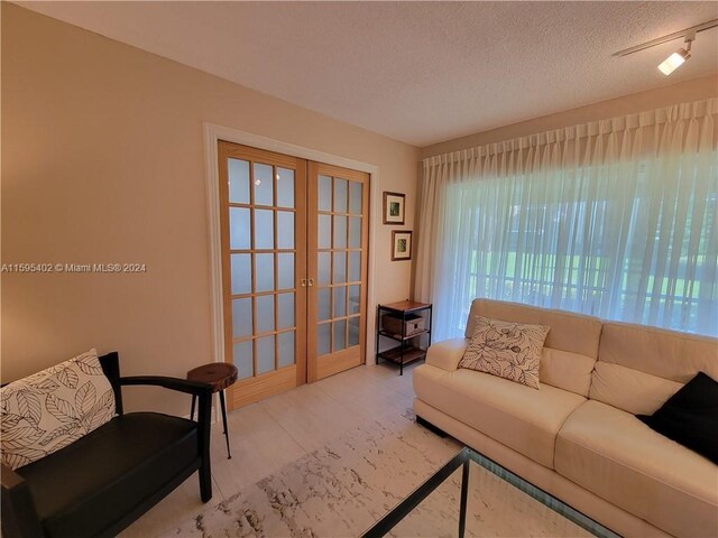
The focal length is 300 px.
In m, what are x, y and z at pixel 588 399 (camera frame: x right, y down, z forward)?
(1.48, 0.84, 1.92)

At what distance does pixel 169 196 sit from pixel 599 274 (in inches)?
126

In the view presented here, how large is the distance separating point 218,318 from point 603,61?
3.05 meters

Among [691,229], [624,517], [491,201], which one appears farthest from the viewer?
[491,201]

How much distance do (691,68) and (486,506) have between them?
2.89 meters

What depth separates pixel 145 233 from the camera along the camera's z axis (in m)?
1.87

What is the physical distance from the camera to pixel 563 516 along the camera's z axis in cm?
128

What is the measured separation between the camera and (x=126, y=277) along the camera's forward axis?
5.98 feet

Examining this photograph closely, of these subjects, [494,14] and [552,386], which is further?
[552,386]

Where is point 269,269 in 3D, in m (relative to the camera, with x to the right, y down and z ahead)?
(-0.76, 0.00, 2.53)

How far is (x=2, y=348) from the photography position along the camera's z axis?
1497 millimetres

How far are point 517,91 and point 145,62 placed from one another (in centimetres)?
250

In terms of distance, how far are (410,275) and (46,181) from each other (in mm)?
3198

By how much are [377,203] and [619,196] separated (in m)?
2.04

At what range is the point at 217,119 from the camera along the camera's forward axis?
2092 millimetres

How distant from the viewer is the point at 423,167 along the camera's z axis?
141 inches

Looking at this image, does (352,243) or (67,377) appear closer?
(67,377)

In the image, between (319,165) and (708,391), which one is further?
(319,165)

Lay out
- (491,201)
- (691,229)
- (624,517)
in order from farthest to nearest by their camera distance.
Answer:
1. (491,201)
2. (691,229)
3. (624,517)

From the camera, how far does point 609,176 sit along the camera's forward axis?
231 cm

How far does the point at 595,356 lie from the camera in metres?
2.03

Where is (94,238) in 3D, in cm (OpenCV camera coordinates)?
(-152, -18, 171)

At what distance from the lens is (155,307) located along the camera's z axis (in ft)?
6.37
